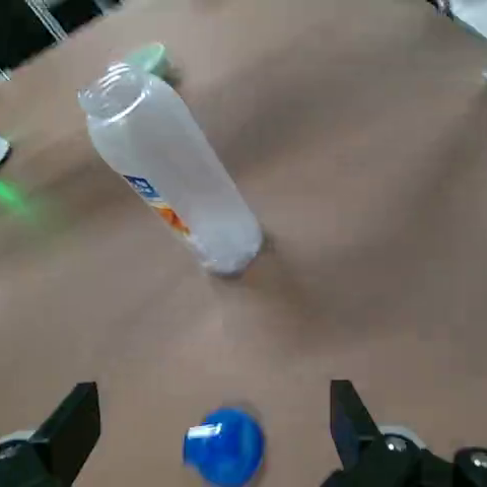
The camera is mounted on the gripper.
**Question:** Which ways, and how much each, should the gripper shift so its fingertips land on the bottle at (x=144, y=132)? No need to be exact.
**Answer:** 0.07 m to the left, then 0.13 m up, then 0.19 m forward

